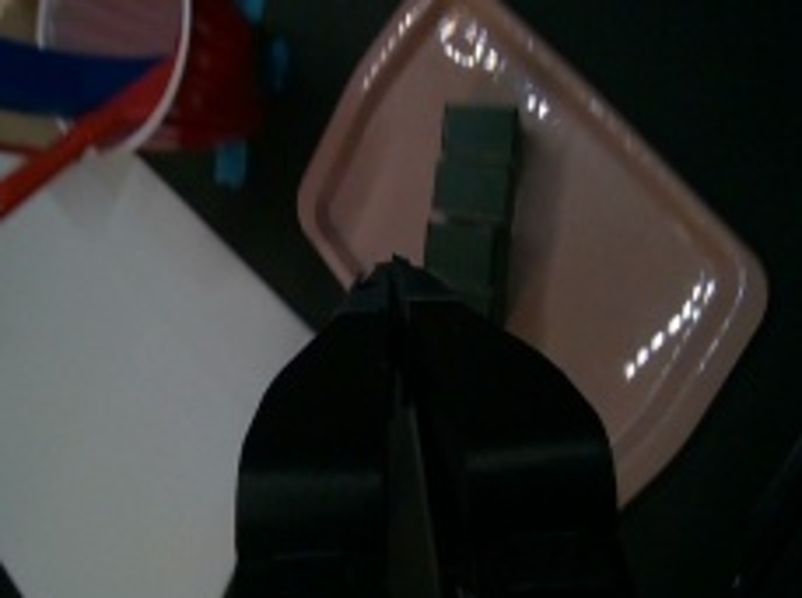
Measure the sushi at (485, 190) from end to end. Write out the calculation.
True span ≈ 3.6 cm
Edges: (436, 190), (513, 190)
Span in pixels = 513 − 436 = 77 px
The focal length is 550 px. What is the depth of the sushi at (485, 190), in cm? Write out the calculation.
Distance = focal length × true span / span in pixels = 550 × 3.6 / 77 = 25.7 cm
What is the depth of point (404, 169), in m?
0.29
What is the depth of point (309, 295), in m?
0.32
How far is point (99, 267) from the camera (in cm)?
37.4
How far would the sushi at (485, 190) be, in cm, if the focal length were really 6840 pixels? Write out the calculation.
Distance = focal length × true span / span in pixels = 6840 × 3.6 / 77 = 319.8 cm
